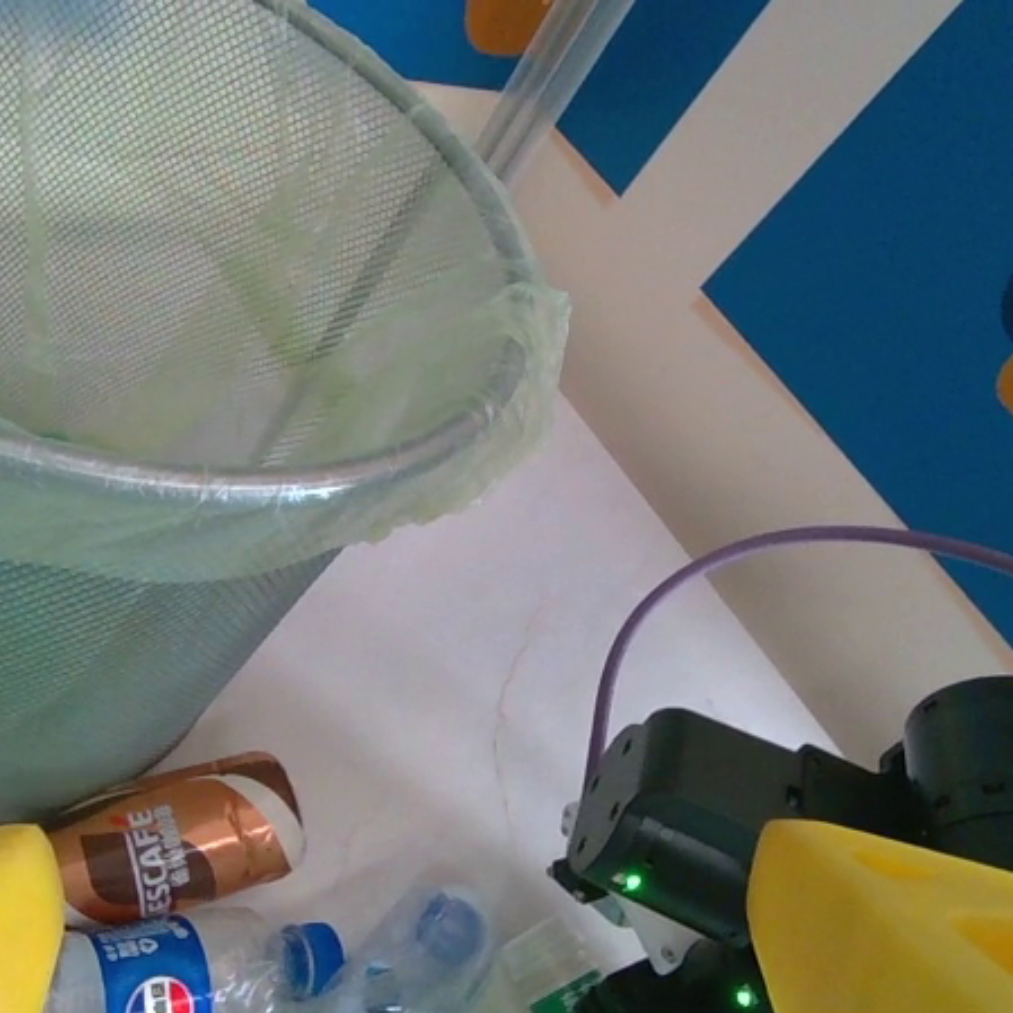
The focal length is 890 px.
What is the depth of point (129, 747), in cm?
34.9
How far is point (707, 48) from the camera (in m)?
0.69
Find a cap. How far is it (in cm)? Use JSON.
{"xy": [310, 946], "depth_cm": 38.2}
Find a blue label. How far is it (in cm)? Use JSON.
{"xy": [154, 959], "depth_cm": 33.3}
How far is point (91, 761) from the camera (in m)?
0.34
